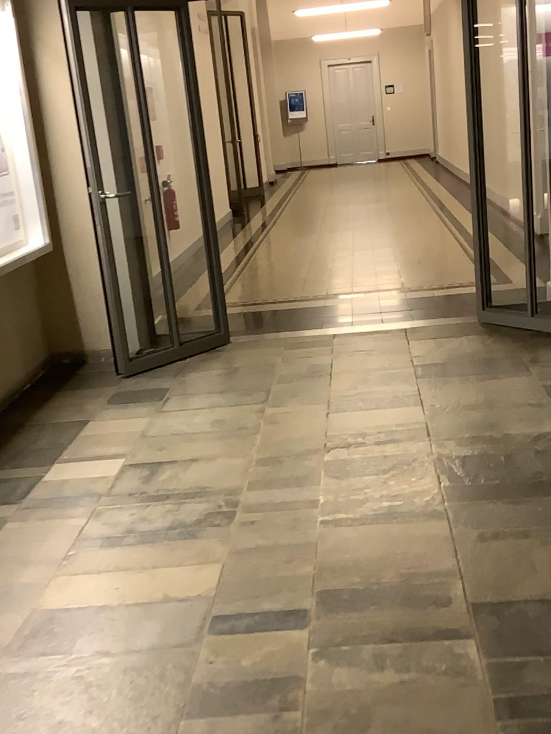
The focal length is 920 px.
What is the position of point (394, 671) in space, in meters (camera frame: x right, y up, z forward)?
(0.31, -0.78, 2.42)

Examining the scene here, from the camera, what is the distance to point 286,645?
2602 millimetres

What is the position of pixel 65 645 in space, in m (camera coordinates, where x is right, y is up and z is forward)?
(-0.60, -0.80, 2.73)

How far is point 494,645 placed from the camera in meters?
2.47

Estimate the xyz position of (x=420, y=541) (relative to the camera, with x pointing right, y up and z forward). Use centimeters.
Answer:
(48, -58, 308)

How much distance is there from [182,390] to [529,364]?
6.02 ft

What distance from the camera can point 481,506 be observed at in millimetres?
3264

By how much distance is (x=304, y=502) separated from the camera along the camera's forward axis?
3.48 meters

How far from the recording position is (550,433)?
384 centimetres

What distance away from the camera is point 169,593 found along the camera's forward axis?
2955 millimetres

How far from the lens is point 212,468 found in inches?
154

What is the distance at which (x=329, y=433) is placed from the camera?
4125 millimetres

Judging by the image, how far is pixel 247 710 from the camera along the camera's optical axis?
2.35 m
